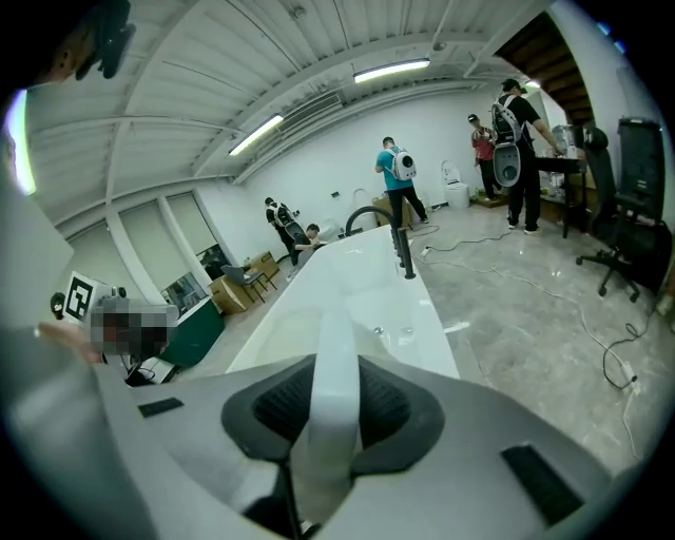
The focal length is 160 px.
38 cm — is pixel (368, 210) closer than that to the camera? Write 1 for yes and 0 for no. 0
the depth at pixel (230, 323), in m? I'd estimate 2.189 m.
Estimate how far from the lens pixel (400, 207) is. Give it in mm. Estimated at 2472 mm.
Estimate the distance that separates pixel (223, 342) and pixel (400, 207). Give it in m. Approximately 3.397 m.
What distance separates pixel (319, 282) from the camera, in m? About 1.309 m.
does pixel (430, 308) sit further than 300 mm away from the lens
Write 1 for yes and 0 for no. 1
